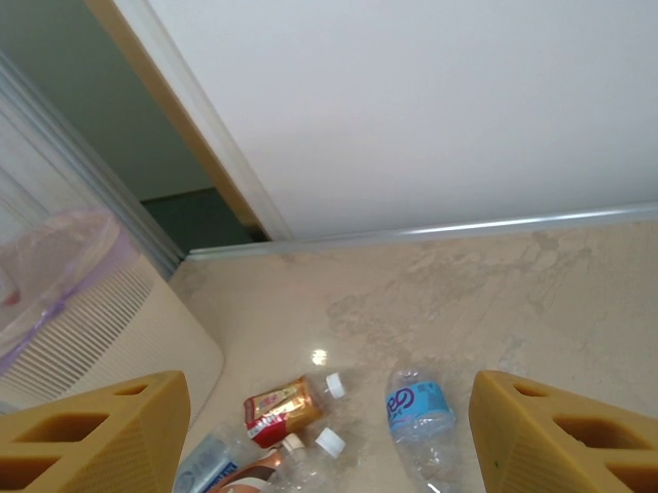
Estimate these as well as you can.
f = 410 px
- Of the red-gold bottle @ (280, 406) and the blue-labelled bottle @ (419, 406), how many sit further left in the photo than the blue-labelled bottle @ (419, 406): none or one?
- One.
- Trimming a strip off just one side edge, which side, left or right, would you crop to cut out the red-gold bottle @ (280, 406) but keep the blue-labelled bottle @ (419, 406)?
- Left.
